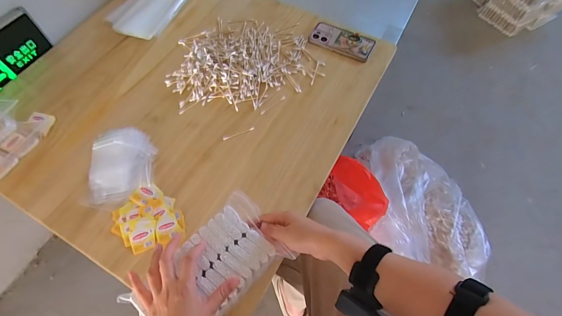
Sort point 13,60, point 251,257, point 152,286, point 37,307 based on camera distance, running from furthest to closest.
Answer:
point 37,307
point 13,60
point 251,257
point 152,286

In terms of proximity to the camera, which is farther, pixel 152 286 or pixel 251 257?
pixel 251 257

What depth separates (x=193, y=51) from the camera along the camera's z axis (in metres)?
0.706

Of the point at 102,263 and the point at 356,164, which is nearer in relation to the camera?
the point at 102,263

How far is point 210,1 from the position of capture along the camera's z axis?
0.834 m

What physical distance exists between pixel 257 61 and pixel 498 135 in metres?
1.249

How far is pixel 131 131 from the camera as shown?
2.118ft

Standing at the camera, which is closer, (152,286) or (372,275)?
(372,275)

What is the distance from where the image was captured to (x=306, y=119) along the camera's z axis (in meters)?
0.673

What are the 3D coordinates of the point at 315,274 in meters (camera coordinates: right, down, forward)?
(0.062, 0.207, 0.533)

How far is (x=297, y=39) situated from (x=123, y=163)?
51.4cm

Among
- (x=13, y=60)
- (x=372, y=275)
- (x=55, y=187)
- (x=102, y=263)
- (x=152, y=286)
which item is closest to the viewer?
(x=372, y=275)

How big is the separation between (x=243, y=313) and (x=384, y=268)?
0.868ft

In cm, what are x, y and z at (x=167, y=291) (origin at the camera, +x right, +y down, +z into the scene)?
(-15.6, 18.4, 41.3)

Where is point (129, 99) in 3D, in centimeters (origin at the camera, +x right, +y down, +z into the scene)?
(-35.1, -13.5, 69.8)

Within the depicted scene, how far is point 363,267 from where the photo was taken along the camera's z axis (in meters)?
0.377

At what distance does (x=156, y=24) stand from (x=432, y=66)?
1.306 m

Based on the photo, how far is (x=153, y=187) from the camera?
597 millimetres

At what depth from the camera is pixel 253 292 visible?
51.2cm

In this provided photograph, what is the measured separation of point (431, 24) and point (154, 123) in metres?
1.399

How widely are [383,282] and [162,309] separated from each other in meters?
0.291

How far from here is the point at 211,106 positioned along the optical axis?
0.685m

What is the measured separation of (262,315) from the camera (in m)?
0.923
